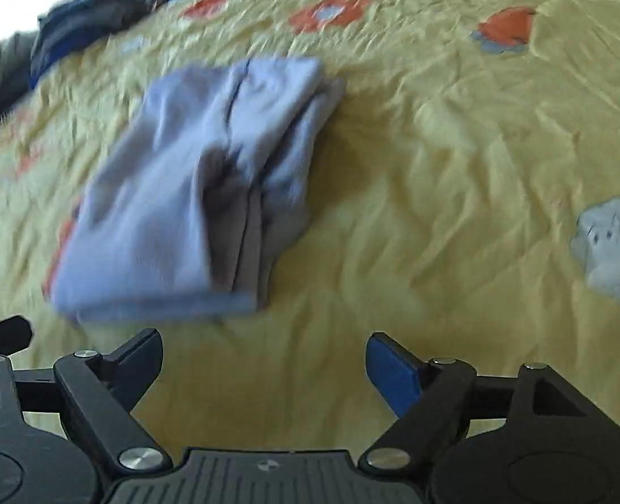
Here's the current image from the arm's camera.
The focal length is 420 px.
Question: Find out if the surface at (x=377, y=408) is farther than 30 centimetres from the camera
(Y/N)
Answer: N.

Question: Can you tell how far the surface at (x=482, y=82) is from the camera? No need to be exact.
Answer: 26 centimetres.

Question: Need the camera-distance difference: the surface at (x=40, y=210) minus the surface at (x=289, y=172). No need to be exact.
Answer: 15 centimetres.

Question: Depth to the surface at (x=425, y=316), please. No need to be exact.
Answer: 17 centimetres.

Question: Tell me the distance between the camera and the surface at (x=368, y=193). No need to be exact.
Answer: 23 centimetres.

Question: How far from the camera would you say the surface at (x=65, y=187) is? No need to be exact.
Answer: 37 centimetres.

